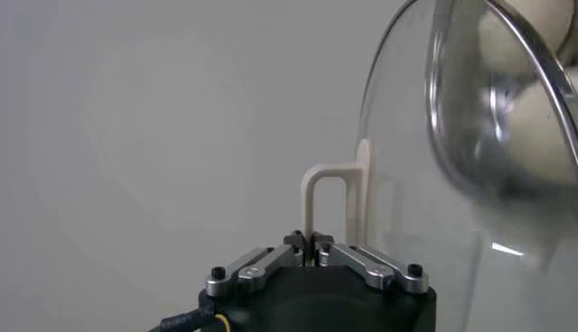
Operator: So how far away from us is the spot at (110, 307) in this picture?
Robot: 24.4 in from the camera.
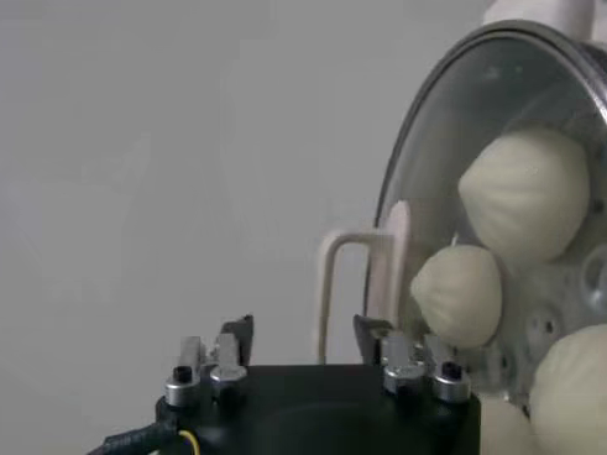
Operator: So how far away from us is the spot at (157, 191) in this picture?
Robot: 21.6 in from the camera.
